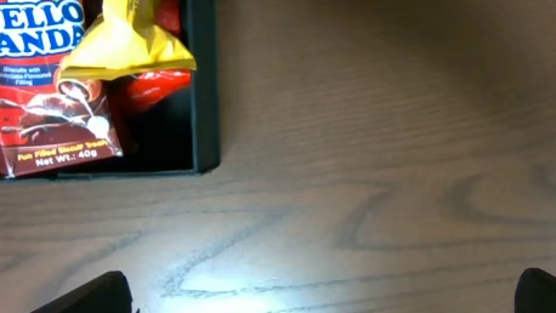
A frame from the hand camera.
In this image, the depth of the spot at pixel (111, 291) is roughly 9.4 cm.
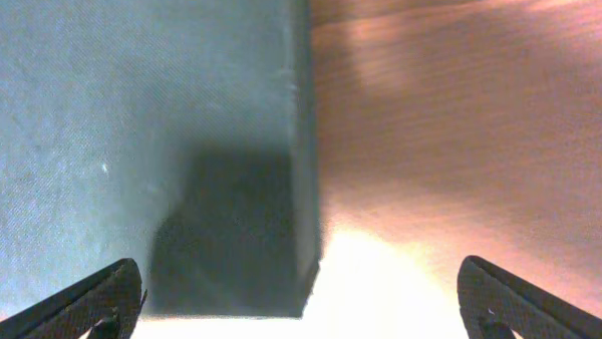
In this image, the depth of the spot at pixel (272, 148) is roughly 10.1 cm.
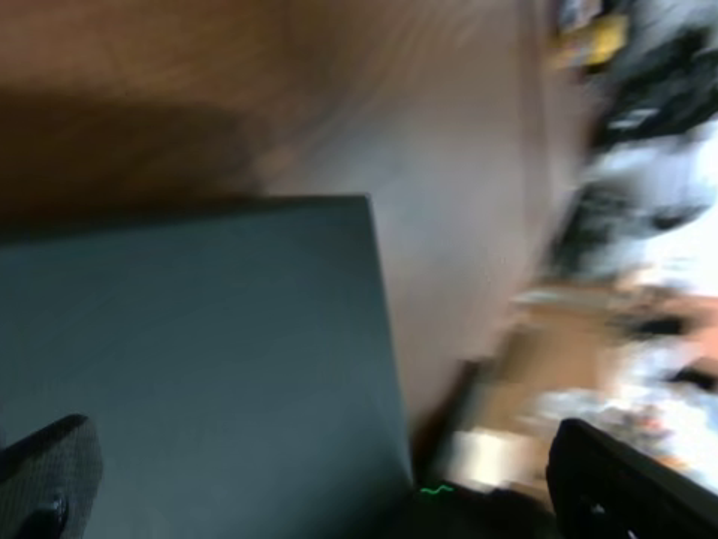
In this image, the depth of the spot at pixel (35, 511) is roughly 7.4 cm.
